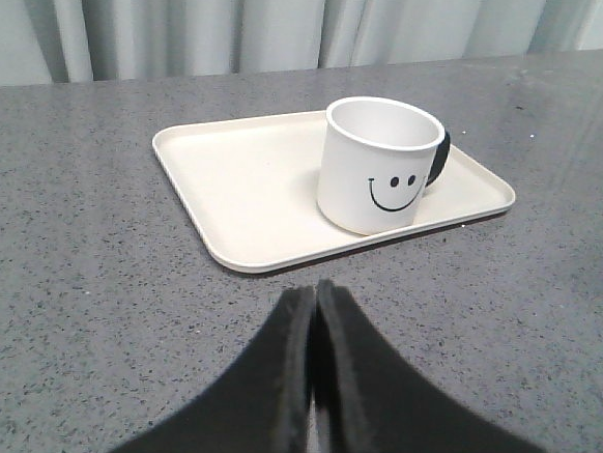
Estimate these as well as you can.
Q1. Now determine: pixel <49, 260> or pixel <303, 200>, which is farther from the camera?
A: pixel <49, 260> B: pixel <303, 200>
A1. B: pixel <303, 200>

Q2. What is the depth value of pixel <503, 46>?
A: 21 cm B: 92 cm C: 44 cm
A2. B: 92 cm

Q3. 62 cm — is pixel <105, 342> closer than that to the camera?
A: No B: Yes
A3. B: Yes

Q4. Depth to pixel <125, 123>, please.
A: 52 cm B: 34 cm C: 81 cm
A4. A: 52 cm

